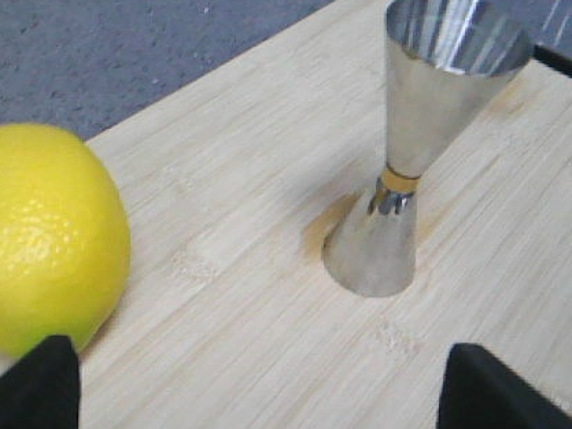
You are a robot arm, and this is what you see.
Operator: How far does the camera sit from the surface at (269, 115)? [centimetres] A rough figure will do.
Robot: Close to 35 centimetres.
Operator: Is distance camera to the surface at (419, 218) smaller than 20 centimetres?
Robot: no
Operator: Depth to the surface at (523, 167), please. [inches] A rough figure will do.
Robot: Estimated at 14 inches.
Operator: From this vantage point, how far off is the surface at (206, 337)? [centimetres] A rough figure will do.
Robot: Around 26 centimetres.
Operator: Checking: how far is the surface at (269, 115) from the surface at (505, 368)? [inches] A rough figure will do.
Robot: It comes to 10 inches.
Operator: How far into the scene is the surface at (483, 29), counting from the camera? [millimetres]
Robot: 228 millimetres.
